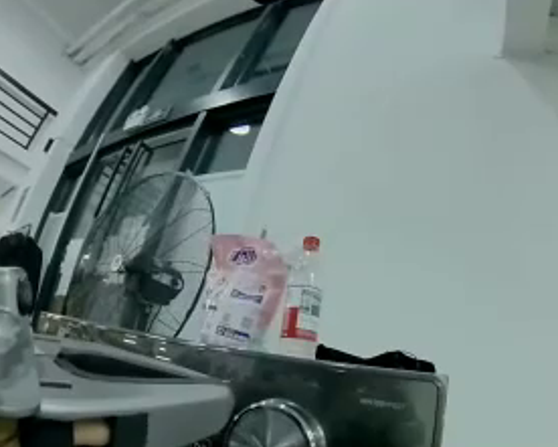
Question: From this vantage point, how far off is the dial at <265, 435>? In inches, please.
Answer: 6.4 in or so.

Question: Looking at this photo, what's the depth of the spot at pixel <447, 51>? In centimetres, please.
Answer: About 130.1 cm from the camera.

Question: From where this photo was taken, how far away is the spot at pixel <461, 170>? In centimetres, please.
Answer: Estimated at 97.8 cm.

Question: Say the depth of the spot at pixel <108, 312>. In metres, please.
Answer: Close to 2.046 m.

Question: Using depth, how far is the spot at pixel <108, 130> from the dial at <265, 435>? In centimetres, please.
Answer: That's roughly 409.8 cm.

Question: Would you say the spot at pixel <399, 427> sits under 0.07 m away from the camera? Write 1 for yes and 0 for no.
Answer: 0

